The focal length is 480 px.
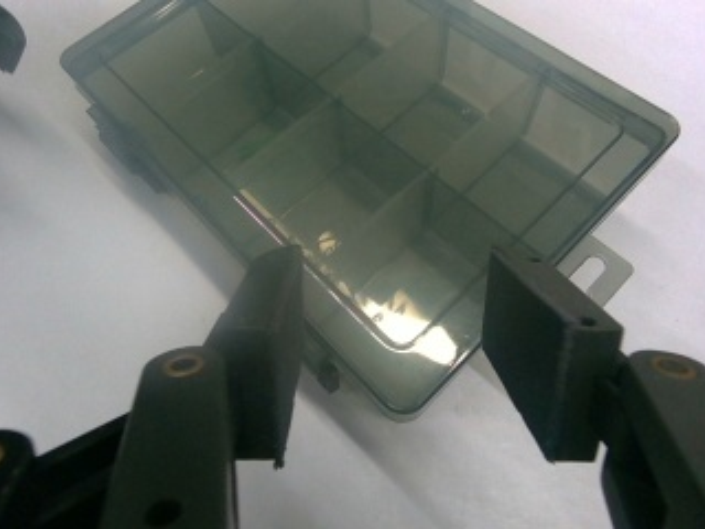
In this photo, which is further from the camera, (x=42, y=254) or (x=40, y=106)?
(x=40, y=106)

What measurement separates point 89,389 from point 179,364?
5.60 inches

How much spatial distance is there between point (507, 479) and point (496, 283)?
97 millimetres

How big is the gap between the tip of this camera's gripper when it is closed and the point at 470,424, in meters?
0.082

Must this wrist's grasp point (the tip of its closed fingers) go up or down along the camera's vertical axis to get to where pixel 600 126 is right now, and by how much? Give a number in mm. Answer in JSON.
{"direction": "up", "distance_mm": 55}

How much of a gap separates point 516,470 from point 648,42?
8.27 inches

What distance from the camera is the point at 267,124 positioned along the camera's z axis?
21.2cm

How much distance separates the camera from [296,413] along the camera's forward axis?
17.5cm

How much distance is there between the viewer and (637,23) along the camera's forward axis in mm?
236

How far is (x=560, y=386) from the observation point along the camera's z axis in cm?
7.5

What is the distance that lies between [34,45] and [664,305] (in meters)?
0.337

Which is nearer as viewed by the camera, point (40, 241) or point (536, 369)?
point (536, 369)

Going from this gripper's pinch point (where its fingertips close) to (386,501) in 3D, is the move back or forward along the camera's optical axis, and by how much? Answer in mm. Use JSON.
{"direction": "forward", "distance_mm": 49}

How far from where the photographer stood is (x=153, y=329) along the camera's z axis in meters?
0.192

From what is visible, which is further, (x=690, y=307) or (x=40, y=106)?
(x=40, y=106)

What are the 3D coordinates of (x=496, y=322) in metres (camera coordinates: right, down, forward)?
(0.029, 0.012, 0.096)

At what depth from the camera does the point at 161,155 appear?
0.564 ft

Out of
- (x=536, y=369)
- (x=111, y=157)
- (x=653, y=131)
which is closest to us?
(x=536, y=369)

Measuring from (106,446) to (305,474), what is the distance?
0.114 metres

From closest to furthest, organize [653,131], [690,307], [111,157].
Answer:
[653,131] → [690,307] → [111,157]

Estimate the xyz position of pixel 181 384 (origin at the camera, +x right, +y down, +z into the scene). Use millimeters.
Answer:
(-23, 16, 65)

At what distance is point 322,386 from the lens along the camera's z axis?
0.177m

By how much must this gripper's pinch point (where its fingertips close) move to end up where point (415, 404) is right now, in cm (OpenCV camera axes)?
(0.8, 3.1, 1.5)

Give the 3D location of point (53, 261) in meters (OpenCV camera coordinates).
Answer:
(-0.131, -0.001, 0.208)

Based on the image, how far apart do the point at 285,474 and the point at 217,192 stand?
10.1 cm

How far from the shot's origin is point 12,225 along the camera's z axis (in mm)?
218

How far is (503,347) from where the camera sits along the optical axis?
94mm
